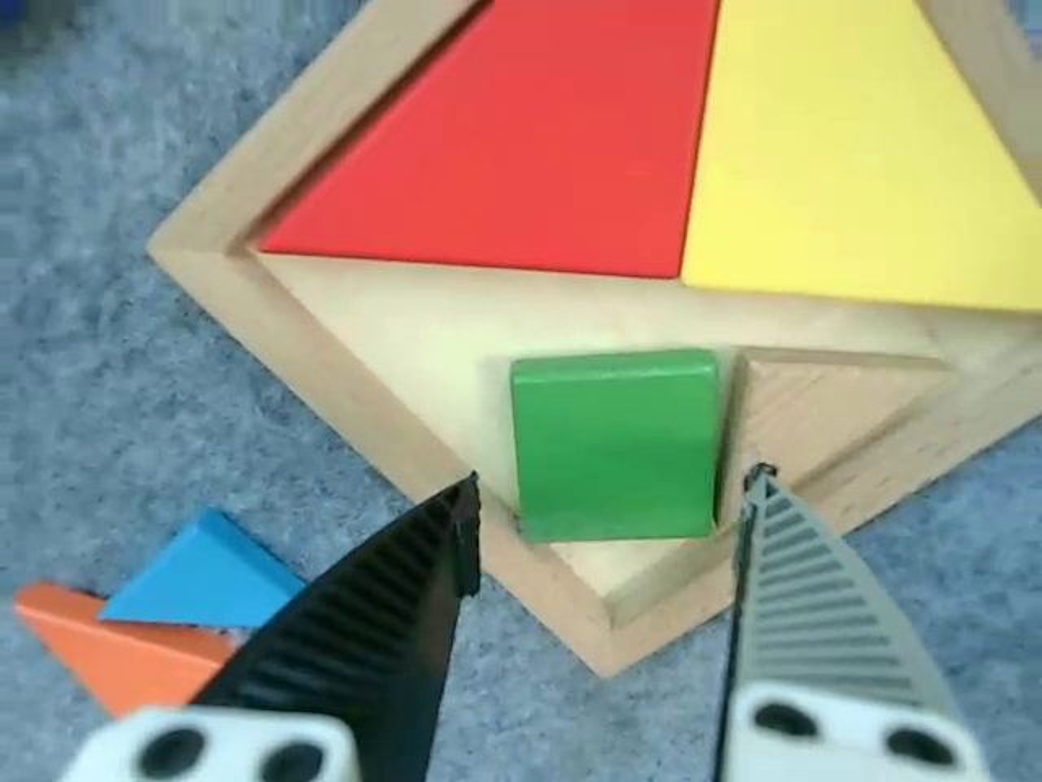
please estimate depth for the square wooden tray 12.2 cm
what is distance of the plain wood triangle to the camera 12.8 cm
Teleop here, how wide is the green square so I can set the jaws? 3.5 cm
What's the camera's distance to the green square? 13.1 cm
